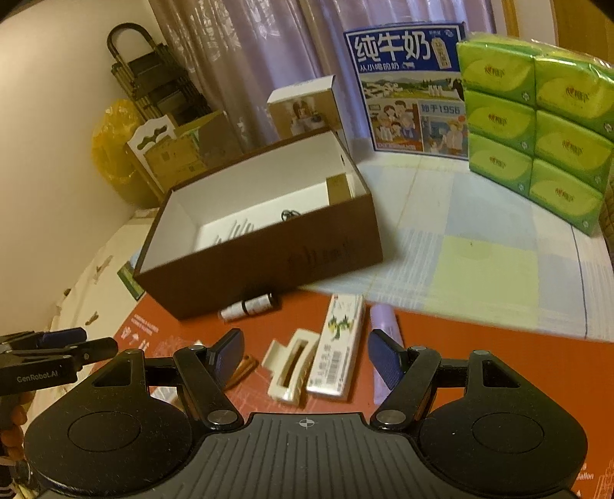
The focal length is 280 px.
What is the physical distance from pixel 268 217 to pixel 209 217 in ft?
0.472

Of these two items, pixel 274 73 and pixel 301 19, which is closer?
pixel 301 19

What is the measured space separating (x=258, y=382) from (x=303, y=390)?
0.197ft

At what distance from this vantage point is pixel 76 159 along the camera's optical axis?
116.8 centimetres

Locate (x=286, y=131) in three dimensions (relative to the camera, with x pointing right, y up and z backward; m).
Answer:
(-0.040, 0.270, -0.535)

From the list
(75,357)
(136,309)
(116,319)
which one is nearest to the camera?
(75,357)

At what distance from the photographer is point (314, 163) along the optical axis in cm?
52.5

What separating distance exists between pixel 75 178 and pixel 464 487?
73.36 inches

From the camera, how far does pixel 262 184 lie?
1.793ft

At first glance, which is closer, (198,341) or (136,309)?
(198,341)

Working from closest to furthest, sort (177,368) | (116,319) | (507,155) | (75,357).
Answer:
(177,368)
(75,357)
(507,155)
(116,319)

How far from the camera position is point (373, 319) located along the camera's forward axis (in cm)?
31.3

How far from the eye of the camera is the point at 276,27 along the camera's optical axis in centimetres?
112.7

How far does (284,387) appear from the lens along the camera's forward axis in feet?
0.928

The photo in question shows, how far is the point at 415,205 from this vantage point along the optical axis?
44.5cm

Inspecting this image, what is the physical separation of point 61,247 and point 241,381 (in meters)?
1.608

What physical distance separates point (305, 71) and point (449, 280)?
1.470 meters

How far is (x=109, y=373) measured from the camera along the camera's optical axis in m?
0.068

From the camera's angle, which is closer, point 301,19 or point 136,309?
point 136,309

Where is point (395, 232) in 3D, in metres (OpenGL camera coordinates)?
(0.135, 0.052, -0.420)

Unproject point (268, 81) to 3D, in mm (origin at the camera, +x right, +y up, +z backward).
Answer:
(-223, 1086, -1433)

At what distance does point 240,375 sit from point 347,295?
16.5 cm

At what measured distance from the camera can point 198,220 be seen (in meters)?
0.586
